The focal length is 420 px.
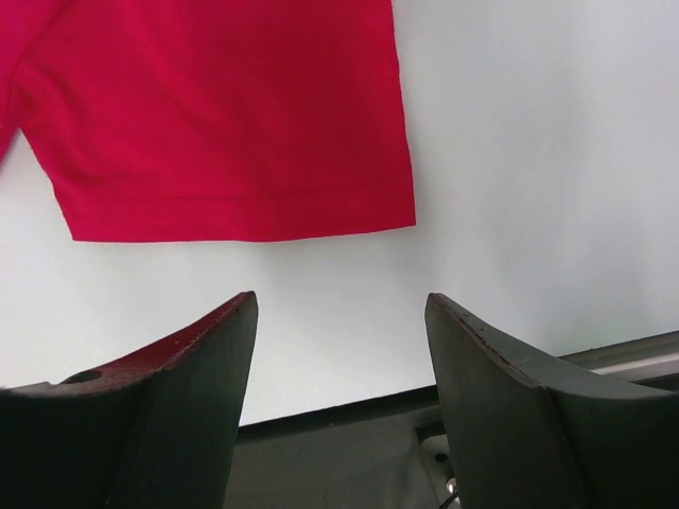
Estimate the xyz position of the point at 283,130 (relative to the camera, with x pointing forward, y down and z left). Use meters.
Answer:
(0.175, -0.053, 0.026)

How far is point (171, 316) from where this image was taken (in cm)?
22.1

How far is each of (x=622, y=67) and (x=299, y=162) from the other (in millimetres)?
130

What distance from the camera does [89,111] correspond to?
0.183 meters

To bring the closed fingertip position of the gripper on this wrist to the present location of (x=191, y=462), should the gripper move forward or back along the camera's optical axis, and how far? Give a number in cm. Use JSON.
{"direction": "back", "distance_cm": 6.1}

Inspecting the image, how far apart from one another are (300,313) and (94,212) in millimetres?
111

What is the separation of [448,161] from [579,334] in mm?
103

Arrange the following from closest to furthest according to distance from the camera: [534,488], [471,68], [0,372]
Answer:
[534,488], [471,68], [0,372]

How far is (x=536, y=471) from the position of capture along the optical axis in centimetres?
6.7

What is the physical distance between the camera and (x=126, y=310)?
0.735 ft

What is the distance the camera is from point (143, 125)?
0.598ft

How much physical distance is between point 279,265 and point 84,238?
9.7 cm

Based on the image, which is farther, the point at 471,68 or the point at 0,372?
the point at 0,372

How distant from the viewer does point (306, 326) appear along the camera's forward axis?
0.211 metres

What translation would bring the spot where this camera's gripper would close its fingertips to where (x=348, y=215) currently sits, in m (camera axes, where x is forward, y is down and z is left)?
(0.034, -0.035, -0.003)

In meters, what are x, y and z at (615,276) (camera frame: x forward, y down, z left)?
(0.181, 0.008, -0.120)

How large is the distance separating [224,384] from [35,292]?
0.184 meters

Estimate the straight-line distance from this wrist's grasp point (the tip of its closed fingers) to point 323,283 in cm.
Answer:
5.4

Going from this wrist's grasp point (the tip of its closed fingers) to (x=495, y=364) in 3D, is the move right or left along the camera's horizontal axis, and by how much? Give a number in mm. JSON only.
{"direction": "right", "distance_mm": 33}

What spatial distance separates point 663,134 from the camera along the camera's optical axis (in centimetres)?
16.0

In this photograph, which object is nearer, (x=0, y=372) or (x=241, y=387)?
(x=241, y=387)

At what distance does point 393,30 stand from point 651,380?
19.7 cm

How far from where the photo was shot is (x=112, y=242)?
0.202 m

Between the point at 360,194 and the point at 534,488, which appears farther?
the point at 360,194

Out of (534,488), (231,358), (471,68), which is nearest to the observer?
(534,488)

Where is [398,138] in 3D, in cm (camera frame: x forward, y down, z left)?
(17.2, -4.9, -2.2)

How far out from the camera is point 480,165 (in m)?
0.174
